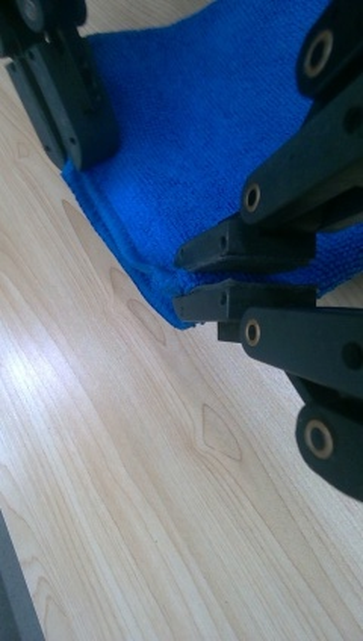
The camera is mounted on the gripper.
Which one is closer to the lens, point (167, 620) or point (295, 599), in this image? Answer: point (295, 599)
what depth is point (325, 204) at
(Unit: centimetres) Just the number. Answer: 6.5
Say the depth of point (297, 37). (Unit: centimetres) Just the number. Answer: 14.6
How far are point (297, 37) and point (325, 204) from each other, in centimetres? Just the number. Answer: 13.3
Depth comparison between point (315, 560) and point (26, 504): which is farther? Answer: point (26, 504)
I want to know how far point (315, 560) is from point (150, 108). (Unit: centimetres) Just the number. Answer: 20.4
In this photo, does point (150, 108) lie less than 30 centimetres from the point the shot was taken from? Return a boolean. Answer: True
